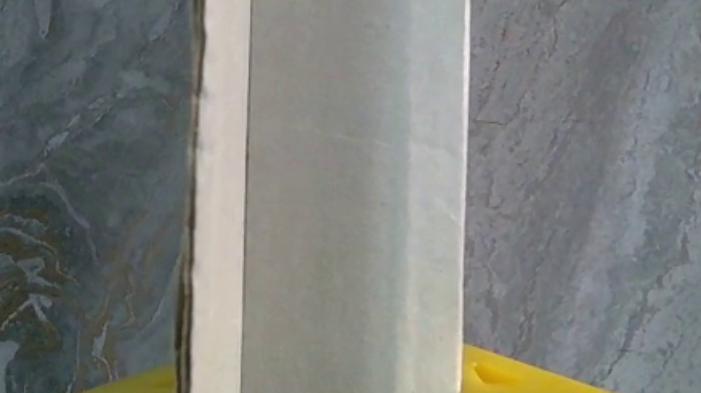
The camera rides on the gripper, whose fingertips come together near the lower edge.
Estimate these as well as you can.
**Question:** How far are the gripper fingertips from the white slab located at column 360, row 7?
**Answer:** approx. 2.2 in

